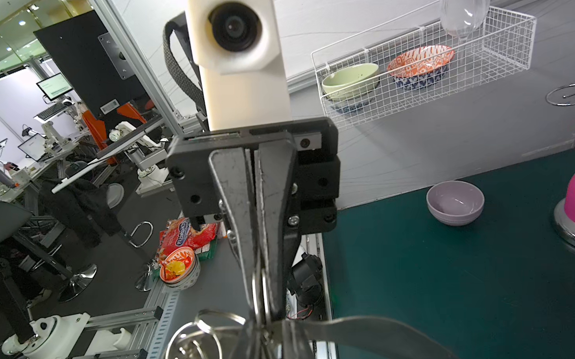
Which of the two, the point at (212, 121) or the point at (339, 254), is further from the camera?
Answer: The point at (339, 254) is more distant.
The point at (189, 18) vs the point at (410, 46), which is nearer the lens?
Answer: It's the point at (189, 18).
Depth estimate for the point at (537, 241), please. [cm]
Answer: Its depth is about 61.8 cm.
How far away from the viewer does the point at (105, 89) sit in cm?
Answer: The point at (105, 89) sits about 72.1 cm away.
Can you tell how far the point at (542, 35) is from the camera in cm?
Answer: That's 66.2 cm.
